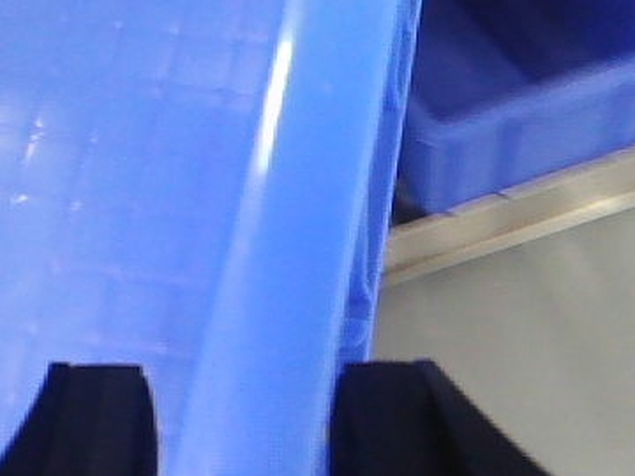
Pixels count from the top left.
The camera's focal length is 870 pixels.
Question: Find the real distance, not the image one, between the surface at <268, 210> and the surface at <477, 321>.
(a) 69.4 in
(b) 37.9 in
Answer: b

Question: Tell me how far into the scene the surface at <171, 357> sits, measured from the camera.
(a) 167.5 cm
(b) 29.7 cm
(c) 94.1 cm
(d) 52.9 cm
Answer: b

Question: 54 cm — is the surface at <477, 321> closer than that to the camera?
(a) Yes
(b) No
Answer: b

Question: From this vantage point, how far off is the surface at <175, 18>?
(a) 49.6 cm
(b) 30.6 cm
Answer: b

